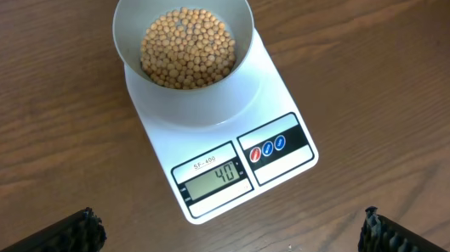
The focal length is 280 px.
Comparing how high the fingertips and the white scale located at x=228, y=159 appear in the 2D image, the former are lower.
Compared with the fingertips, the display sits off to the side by 0.010 m left.
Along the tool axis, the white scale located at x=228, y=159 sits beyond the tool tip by 0.170 m.
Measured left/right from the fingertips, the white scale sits 0.005 m left.
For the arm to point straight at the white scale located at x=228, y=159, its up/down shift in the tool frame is 0.075 m down.
